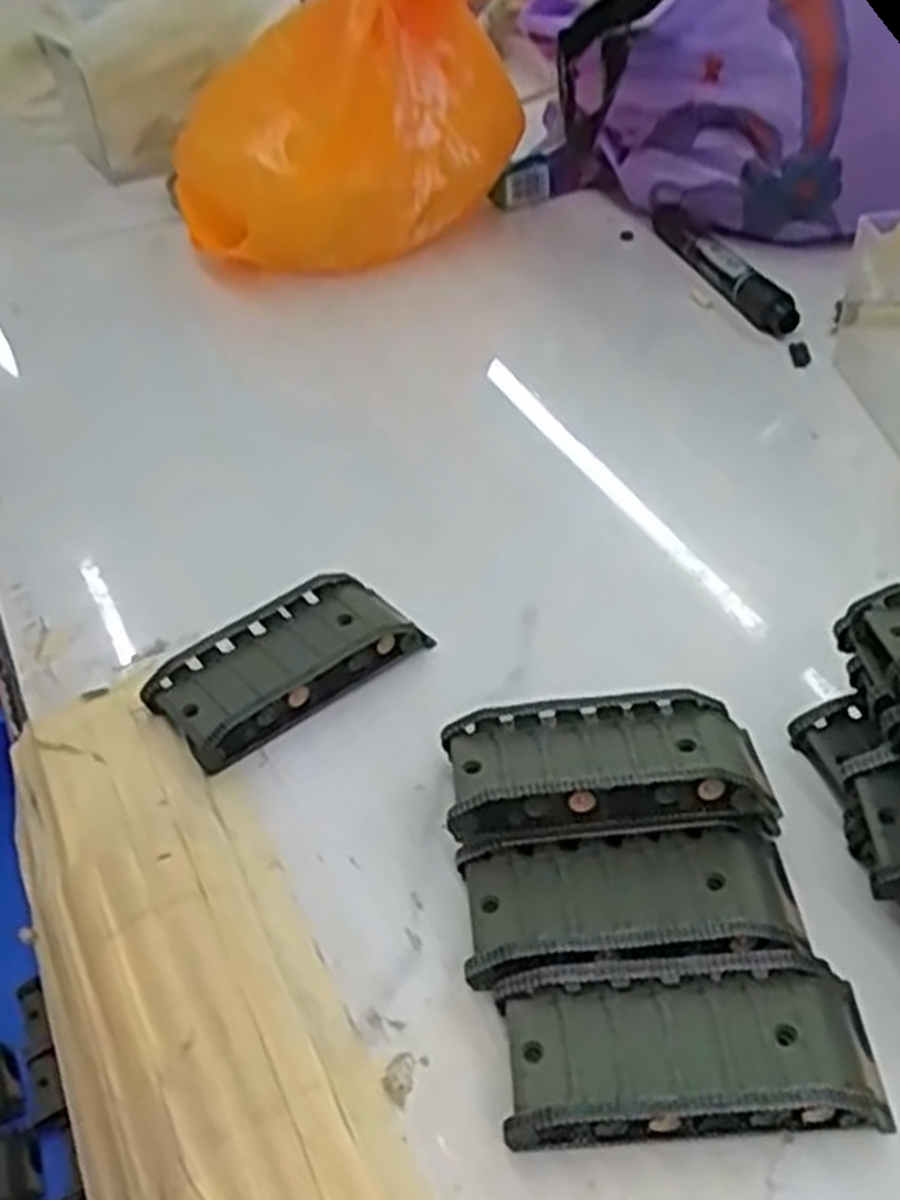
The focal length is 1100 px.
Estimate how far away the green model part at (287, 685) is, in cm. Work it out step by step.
Opposite edges: (171, 728), (386, 603)
Physical span across the view: about 8.9 cm
Apparent span = sqrt((386 - 171)^2 + (728 - 603)^2) = 249 px
Distance from the camera = focal length * physical span / apparent span = 1100 * 8.9 / 249 = 39.3 cm
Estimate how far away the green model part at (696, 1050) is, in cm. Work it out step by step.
Opposite edges: (509, 1060), (870, 1043)
Physical span across the view: about 9.5 cm
Apparent span = sqrt((870 - 509)^2 + (1060 - 1043)^2) = 361 px
Distance from the camera = focal length * physical span / apparent span = 1100 * 9.5 / 361 = 28.9 cm
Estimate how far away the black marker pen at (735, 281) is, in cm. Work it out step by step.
Opposite edges: (656, 208), (794, 333)
Physical span across the view: about 10.2 cm
Apparent span = sqrt((794 - 656)^2 + (333 - 208)^2) = 186 px
Distance from the camera = focal length * physical span / apparent span = 1100 * 10.2 / 186 = 60.3 cm
